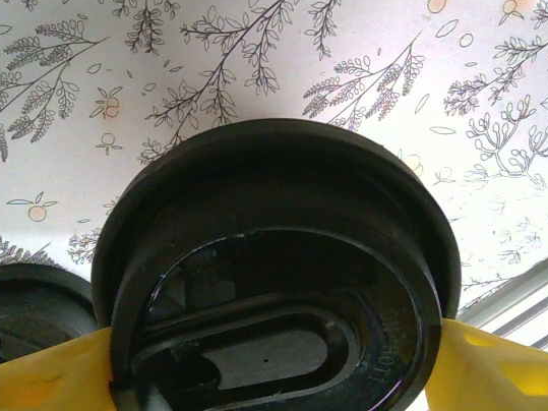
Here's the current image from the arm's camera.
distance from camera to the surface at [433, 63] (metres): 0.183
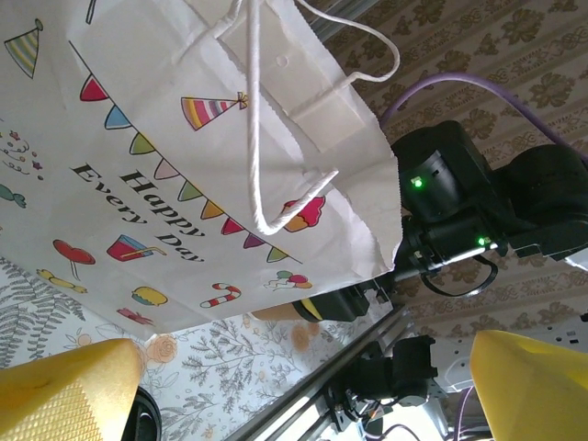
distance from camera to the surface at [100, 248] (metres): 0.231
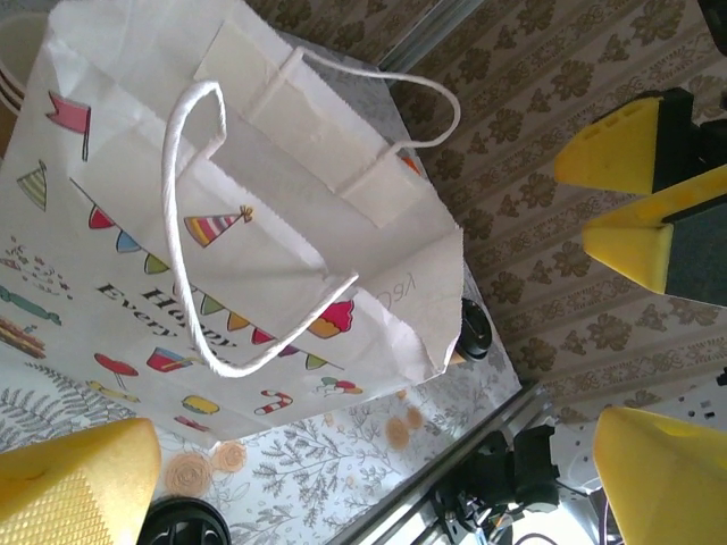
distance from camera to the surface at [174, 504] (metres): 0.345
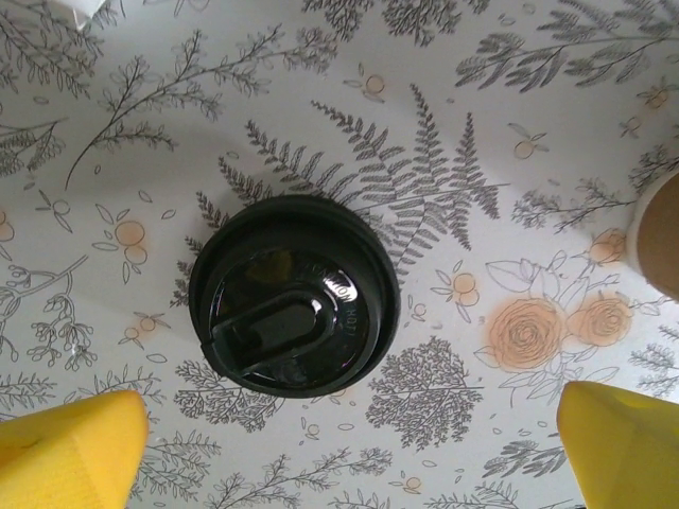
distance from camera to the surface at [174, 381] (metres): 0.201
